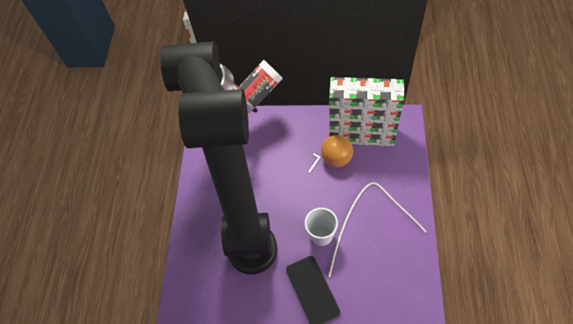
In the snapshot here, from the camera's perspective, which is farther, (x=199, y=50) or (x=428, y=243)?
(x=428, y=243)

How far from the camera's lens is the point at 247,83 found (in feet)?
4.013

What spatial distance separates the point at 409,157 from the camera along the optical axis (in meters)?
1.299

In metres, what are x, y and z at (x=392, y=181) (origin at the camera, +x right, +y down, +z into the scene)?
(0.259, 0.049, 1.270)

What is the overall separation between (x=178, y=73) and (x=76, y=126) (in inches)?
65.32

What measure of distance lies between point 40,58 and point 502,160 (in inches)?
88.75

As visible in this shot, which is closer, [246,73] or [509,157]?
[246,73]

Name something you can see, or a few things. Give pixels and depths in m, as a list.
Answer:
- cup (321, 225): 1.223 m
- box (365, 109): 1.188 m
- phone (313, 291): 1.146 m

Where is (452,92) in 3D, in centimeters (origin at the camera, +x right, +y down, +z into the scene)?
(75.2, -31.4, 235.2)

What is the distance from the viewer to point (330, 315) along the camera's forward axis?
1118 mm

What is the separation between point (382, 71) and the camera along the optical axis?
1616 mm

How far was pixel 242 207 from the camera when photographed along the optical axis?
0.975 metres

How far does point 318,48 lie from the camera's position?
1.532 meters

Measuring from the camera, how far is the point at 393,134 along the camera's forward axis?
1269 millimetres

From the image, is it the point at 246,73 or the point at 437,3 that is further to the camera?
the point at 437,3

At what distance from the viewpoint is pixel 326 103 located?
1.777 m

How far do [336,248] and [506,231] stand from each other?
1.115 metres

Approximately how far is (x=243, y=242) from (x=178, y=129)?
4.539ft
